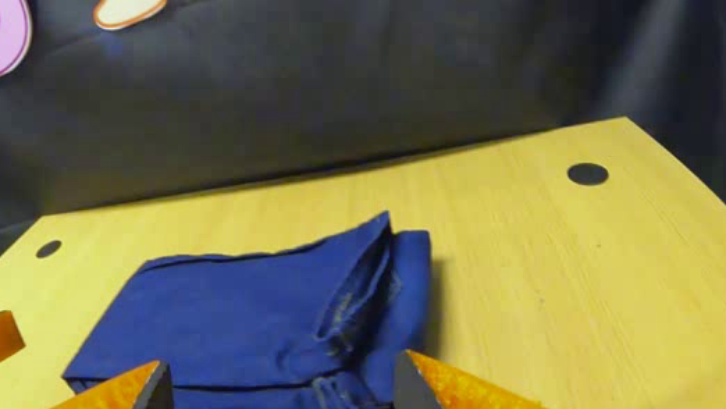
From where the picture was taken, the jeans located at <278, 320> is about thirty-six centimetres away.
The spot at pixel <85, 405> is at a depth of ten centimetres.
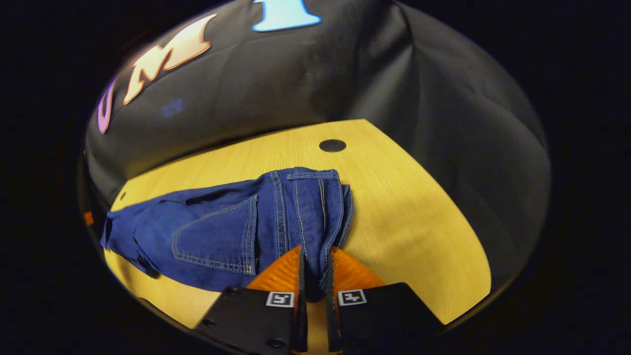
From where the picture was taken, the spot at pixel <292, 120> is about thirty-six centimetres away.
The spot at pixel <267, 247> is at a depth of thirteen centimetres.
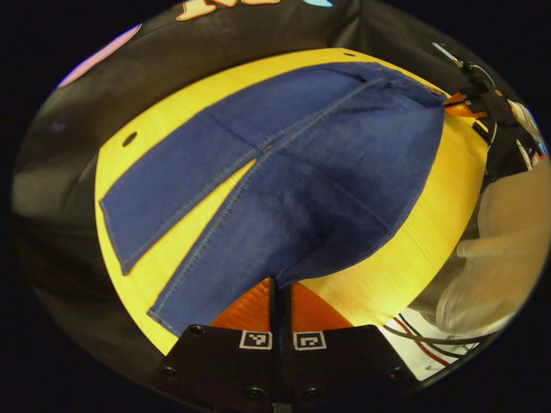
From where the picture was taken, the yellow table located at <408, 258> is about sixteen centimetres away.
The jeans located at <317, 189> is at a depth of twenty centimetres.
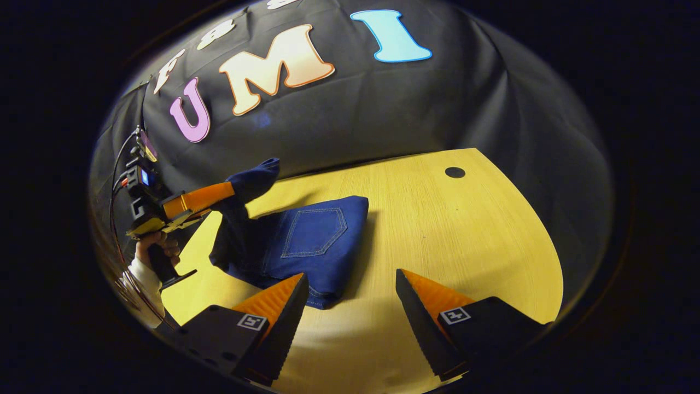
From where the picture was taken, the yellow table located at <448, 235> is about twenty-seven centimetres away.
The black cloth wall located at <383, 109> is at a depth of forty-two centimetres.
